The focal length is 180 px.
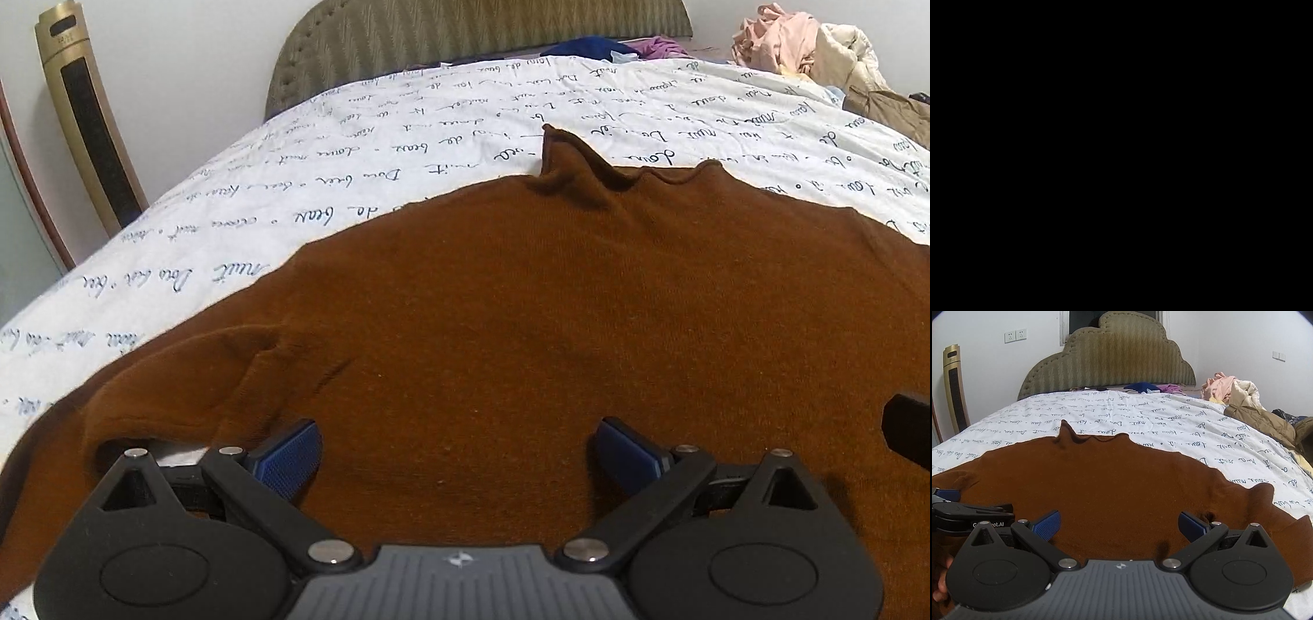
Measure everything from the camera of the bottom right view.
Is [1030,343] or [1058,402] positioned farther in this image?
[1030,343]

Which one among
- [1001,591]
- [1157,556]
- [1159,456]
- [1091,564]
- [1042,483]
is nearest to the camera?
[1001,591]

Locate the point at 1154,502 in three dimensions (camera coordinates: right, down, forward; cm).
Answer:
(4.4, 4.1, 22.4)

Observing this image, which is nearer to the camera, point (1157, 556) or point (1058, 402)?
point (1157, 556)

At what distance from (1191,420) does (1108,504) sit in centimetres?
40.9

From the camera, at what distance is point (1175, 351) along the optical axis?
5.518 ft

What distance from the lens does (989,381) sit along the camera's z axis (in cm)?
92.2

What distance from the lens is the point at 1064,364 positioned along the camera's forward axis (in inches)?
45.94

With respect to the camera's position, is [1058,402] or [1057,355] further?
[1057,355]

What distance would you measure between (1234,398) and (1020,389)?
1456mm

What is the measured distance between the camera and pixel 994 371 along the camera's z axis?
35.56 inches

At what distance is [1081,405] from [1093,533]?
58.2 centimetres

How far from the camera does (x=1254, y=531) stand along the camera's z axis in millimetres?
69

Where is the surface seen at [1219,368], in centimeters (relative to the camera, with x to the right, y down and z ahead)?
(126.7, -130.8, 174.5)

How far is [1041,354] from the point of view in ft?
3.46

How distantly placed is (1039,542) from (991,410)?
4.718 feet

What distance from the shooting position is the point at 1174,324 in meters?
1.50

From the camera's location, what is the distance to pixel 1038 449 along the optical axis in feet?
1.11

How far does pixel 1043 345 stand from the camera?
3.364 ft

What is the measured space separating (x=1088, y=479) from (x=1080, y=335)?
1410 millimetres

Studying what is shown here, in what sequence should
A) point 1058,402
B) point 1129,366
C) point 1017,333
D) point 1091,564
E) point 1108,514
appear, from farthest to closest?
point 1129,366, point 1017,333, point 1058,402, point 1108,514, point 1091,564

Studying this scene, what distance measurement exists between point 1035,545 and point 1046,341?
1.51 metres

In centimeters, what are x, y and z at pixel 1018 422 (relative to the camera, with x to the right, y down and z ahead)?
(-32.4, -15.3, 48.4)
